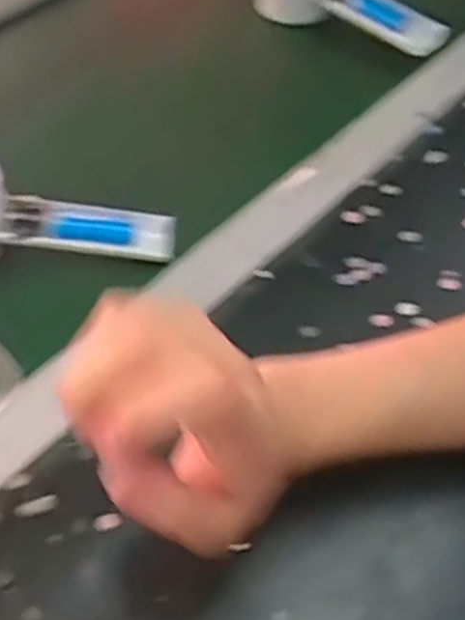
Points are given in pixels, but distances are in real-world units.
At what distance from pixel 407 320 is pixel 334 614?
0.172m

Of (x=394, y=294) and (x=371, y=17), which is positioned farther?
(x=371, y=17)

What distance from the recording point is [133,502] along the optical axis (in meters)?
0.238

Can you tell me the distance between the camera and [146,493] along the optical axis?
0.781ft

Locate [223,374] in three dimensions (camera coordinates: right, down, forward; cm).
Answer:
(-0.3, 1.9, 22.6)

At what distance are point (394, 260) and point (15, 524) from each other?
0.855 feet

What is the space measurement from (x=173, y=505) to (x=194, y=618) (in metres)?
0.114

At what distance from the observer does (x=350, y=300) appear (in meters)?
0.442

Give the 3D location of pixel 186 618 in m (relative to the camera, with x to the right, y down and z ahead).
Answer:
(-0.021, 0.137, 0.330)

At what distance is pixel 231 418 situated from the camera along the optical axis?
23.1 cm

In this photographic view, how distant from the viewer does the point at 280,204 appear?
49.2cm

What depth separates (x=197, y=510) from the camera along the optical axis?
0.247 metres

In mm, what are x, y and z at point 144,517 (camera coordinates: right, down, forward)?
(-28, 67, 242)

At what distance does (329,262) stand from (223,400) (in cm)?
24.5

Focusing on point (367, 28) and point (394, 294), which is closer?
point (394, 294)

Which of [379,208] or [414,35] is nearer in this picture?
[379,208]

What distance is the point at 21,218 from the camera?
1.453 ft

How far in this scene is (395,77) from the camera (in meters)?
0.582

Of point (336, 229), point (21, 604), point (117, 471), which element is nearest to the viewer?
point (117, 471)

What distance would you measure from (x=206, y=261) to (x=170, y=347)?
0.788 feet

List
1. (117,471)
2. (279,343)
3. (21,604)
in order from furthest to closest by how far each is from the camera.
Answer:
(279,343), (21,604), (117,471)

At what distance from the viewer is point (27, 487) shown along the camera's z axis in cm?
35.2
